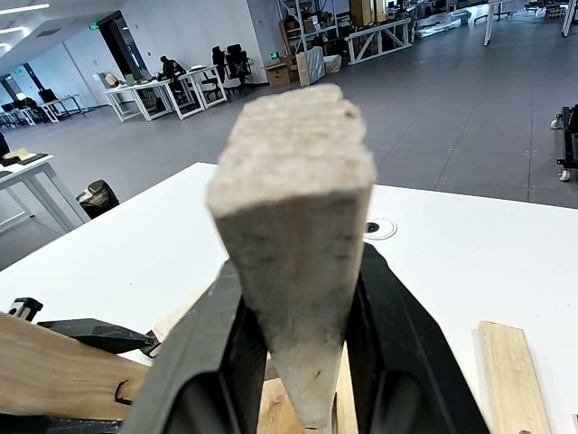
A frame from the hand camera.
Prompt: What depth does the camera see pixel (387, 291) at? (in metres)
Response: 0.065 m

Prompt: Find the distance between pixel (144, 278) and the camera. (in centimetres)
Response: 48.1 cm

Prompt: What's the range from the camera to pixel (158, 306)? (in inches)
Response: 16.4 in

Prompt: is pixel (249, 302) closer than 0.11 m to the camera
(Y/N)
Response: Y

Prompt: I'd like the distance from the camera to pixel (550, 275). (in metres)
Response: 0.302 m

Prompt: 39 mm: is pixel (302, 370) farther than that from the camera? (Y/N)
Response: Y

